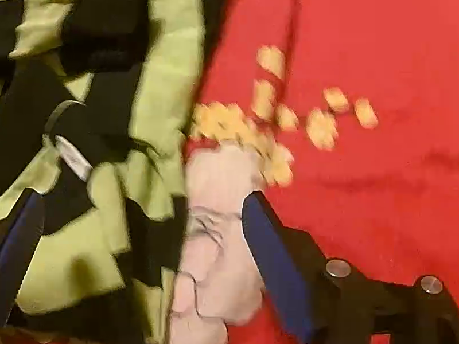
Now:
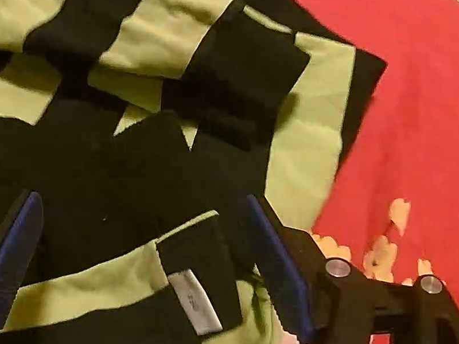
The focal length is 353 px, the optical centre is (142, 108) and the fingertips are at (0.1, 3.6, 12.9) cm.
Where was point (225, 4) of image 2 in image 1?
out of view
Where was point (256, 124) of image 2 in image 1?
[127, 50]
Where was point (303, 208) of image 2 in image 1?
[177, 87]
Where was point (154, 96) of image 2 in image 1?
[56, 63]
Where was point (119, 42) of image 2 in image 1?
[20, 41]
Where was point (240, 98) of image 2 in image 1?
[106, 37]
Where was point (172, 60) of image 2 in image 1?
[52, 35]
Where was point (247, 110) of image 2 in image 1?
[119, 43]
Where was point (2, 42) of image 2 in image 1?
out of view
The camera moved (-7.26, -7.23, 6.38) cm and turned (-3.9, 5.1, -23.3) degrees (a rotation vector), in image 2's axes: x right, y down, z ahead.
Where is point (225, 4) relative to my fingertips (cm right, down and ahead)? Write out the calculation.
Match in image 1: out of view, so can't triangulate
Depth ≈ 18.3 cm
Right of the camera ≈ 4.6 cm
Down from the camera ≈ -5.7 cm
From the fingertips = (right, down, depth) − fingertips = (4.6, -5.7, 18.3) − (0.1, 3.6, 12.9) = (4.5, -9.3, 5.4) cm
Between the fingers? no
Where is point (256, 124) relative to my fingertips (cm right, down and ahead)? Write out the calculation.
Match in image 1: (127, 50)
Lens distortion: small
Without the rotation = (127, 50) rotated by (3.9, -5.1, 23.3) degrees = (125, 18)
Parallax in x = 125 − 256 = -131 px
Pixels from centre = 125 − 142 = -17 px
Depth = (focal length × move right − pixels from centre × move ahead) ÷ parallax = (353 × (-7.26) − (-17) × 6.38) ÷ (-131) = (-2562.78 − (-108.46)) ÷ (-131) = -2454.32 ÷ (-131) = 18.7 cm
Right of the camera ≈ 6.3 cm
Down from the camera ≈ 0.9 cm
From the fingertips = (right, down, depth) − fingertips = (6.3, 0.9, 18.7) − (0.1, 3.6, 12.9) = (6.2, -2.7, 5.8) cm
Between the fingers? no
